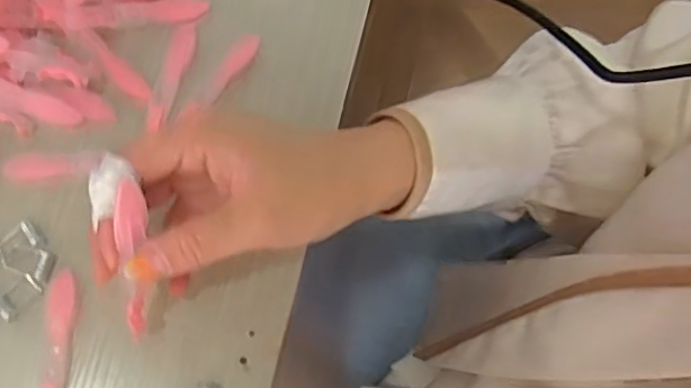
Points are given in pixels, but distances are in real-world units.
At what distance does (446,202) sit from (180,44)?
16.5 cm

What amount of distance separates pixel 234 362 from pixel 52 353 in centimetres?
8.8

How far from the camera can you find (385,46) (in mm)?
1174

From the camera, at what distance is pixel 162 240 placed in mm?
250

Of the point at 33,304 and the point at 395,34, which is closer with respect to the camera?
the point at 33,304

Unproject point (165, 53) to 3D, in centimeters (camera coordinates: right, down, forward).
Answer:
(-9.9, -7.8, 34.4)

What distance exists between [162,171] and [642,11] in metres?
1.22

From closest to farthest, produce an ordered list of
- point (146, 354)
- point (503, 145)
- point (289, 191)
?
point (289, 191) → point (146, 354) → point (503, 145)

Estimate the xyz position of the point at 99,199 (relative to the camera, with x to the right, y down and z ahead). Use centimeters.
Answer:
(-10.0, 0.2, 24.9)

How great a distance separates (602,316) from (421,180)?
89mm

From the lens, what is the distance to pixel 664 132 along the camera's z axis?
14.04 inches

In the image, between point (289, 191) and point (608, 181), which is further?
point (608, 181)

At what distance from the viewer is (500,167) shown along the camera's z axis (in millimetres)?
331

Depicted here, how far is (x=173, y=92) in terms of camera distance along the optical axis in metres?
0.34

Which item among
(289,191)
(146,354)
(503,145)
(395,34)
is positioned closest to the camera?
(289,191)

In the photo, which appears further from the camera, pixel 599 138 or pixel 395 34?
pixel 395 34

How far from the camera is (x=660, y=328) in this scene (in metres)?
0.25

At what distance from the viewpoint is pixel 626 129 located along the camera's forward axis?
0.34m

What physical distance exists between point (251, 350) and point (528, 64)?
0.21m

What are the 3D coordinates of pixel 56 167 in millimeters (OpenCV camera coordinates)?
(-149, -14, 313)

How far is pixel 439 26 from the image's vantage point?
120.7 cm

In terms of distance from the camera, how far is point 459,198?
0.33 meters

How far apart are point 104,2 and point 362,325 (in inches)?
12.63
